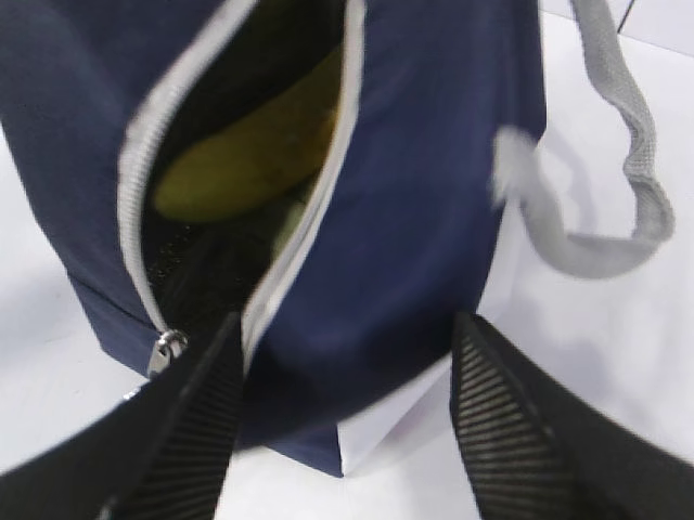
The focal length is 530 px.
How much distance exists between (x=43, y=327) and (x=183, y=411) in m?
0.25

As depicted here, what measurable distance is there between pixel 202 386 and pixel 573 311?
265 mm

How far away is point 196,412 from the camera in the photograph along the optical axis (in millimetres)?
88

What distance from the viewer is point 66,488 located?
61 mm

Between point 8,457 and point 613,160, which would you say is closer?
point 8,457

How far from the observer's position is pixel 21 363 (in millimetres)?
280

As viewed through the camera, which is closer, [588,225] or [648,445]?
[648,445]

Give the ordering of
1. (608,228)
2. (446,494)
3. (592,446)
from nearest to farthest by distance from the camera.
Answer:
(592,446) < (446,494) < (608,228)

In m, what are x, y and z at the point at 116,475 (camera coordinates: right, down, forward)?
(-0.028, 0.028, 0.065)

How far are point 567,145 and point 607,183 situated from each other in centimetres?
4.3

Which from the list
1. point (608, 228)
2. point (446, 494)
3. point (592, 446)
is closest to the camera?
point (592, 446)

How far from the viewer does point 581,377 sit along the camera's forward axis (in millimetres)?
281

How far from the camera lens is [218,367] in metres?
0.10

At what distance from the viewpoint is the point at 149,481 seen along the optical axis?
0.07 m

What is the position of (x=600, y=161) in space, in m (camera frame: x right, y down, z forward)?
(0.179, -0.056, 0.383)

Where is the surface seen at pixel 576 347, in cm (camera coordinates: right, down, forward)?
(12.4, 5.8, 29.2)

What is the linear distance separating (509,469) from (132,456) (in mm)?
57

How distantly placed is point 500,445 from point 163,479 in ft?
0.18

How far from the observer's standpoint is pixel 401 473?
251 millimetres

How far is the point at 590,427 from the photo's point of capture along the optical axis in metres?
0.08

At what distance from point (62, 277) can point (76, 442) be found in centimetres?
27.4

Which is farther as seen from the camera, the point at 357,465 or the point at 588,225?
the point at 588,225

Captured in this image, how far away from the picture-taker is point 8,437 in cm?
25.6
